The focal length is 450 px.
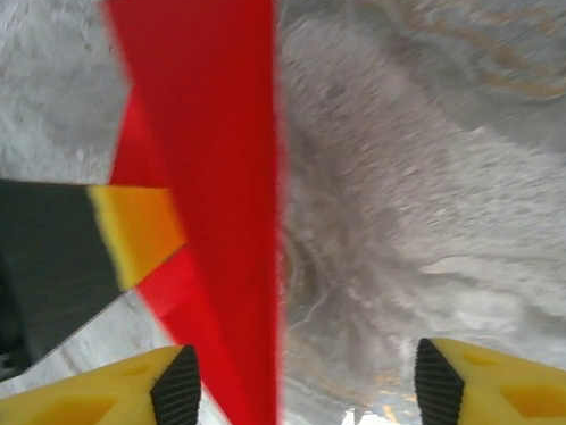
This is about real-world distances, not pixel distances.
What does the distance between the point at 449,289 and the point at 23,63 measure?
42.6 cm

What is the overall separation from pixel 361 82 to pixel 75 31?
0.269 metres

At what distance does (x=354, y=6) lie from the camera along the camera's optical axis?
7.36 inches

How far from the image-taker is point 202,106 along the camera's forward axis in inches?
5.15

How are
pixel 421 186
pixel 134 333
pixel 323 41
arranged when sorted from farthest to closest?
pixel 134 333
pixel 323 41
pixel 421 186

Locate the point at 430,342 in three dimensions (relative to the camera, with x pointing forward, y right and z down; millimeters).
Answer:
(86, 29, 25)

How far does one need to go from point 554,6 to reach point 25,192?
179mm

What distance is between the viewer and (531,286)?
0.483 feet

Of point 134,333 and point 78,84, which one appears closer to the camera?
point 134,333

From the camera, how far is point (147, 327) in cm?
29.3

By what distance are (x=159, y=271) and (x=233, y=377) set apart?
4.7cm

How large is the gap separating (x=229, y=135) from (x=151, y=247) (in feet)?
0.156

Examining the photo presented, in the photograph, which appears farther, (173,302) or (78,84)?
(78,84)

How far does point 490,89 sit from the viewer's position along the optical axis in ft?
0.501

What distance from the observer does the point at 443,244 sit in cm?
16.6

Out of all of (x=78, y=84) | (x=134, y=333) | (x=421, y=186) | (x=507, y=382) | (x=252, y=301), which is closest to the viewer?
(x=507, y=382)

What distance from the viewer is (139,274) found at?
147 mm

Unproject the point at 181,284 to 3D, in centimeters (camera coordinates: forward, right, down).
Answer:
(16.3, -3.7, 2.6)

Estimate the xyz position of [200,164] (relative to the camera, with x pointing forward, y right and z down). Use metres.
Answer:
(0.132, -0.024, -0.014)

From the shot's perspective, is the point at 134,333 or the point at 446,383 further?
the point at 134,333

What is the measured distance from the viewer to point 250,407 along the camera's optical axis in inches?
6.07

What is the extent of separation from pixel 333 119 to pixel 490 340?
0.109 meters

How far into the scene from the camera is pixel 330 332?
0.201m
